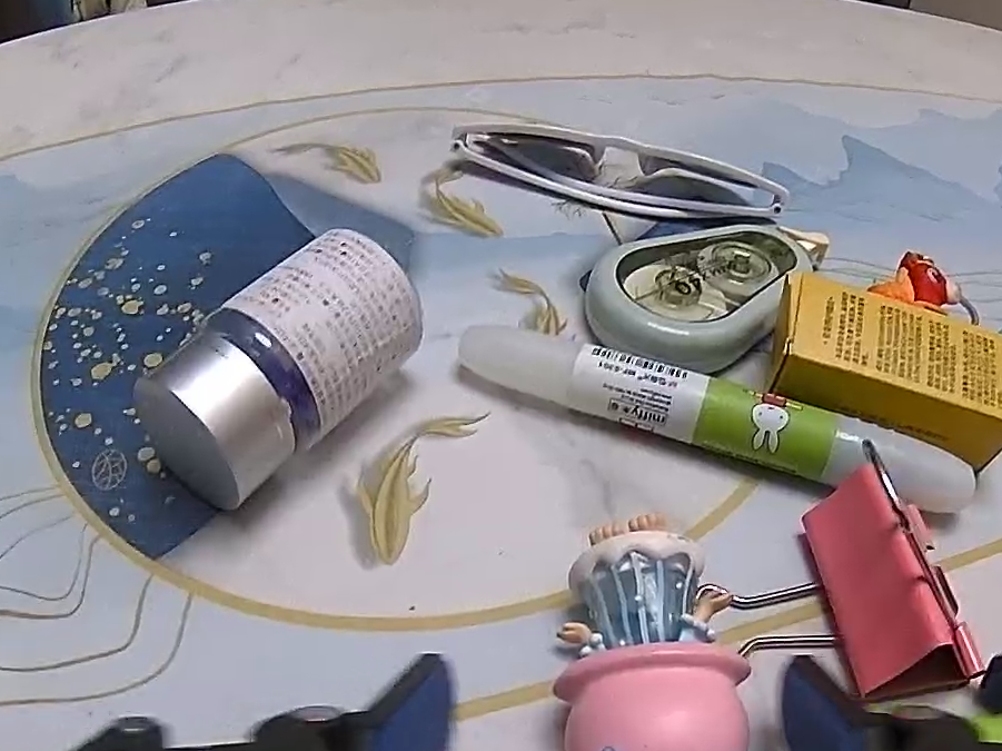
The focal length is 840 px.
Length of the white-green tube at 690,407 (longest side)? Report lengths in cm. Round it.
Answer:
Looks like 15 cm.
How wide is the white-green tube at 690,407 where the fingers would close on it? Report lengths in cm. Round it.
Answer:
Roughly 2 cm.
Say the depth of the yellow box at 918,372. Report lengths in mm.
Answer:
It's roughly 217 mm from the lens.
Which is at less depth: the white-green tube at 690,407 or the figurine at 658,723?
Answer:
Pretty sure it's the figurine.
